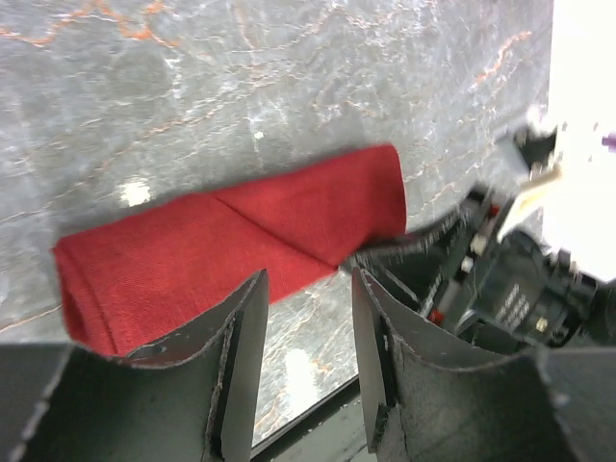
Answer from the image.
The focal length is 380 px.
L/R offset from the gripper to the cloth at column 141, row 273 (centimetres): left 9.3
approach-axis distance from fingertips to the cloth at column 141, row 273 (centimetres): 3.4
